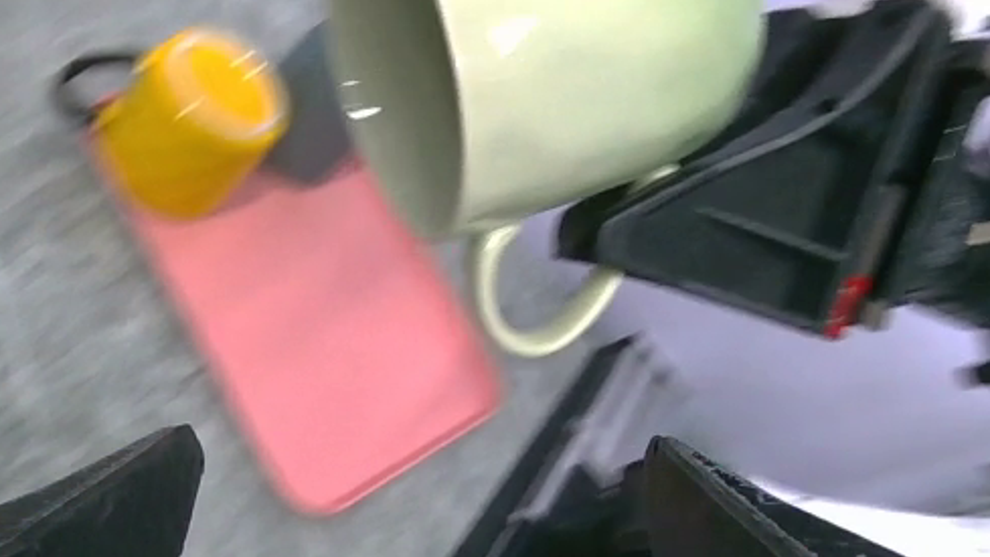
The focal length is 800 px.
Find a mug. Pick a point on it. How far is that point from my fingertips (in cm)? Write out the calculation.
Where the fingertips would meet: pixel (417, 450), depth ≈ 14.9 cm
Mug: pixel (547, 31), depth ≈ 16.7 cm
Ahead = object depth − fingertip depth = 16.7 − 14.9 = 1.8 cm
Right of the fingertips ≈ 2.7 cm
Down from the fingertips ≈ -8.6 cm
Straight-line distance = √(ahead² + right² + down²) = √(1.8² + 2.7² + (-8.6)²) = 9.2 cm
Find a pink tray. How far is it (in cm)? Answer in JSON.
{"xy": [351, 361], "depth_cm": 56.0}
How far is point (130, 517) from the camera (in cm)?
11.9
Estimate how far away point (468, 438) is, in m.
0.605
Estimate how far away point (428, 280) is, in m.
0.640
